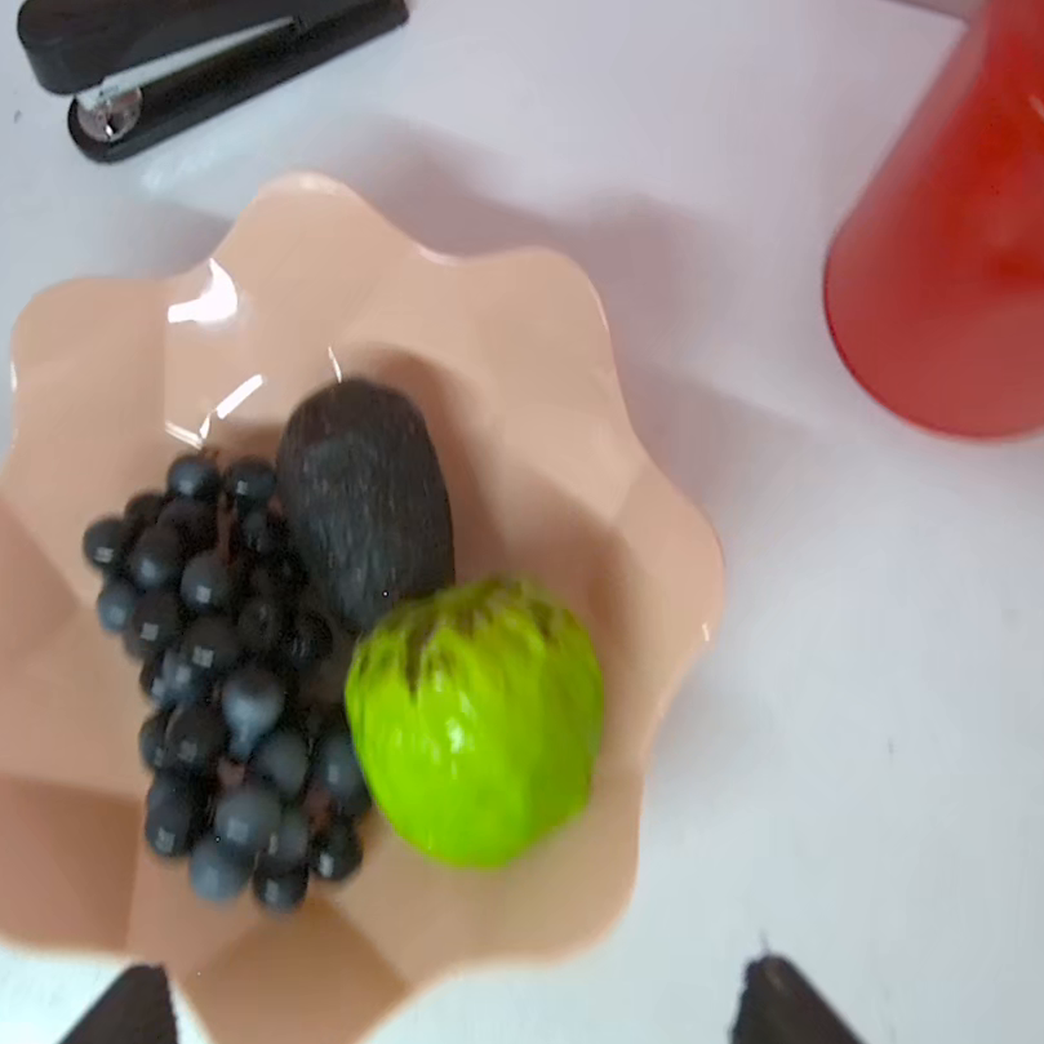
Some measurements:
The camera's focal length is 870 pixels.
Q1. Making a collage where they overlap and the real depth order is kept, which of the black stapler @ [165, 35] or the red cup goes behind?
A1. The black stapler.

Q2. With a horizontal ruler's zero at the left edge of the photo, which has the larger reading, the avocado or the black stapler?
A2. The avocado.

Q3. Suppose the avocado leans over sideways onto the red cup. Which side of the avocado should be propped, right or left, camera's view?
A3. Right.

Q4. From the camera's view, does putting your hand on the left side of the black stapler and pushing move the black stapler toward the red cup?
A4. Yes.

